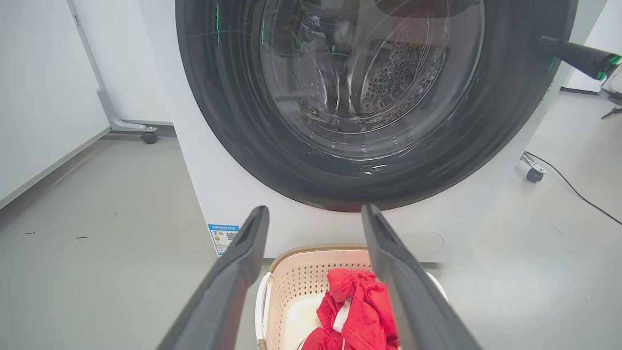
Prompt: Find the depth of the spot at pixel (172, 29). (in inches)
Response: Maybe 11.1 inches.

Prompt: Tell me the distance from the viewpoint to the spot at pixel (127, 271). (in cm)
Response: It's about 51.8 centimeters away.

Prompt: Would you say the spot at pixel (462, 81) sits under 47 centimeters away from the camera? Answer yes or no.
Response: yes

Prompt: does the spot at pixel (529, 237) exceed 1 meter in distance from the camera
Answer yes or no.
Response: no

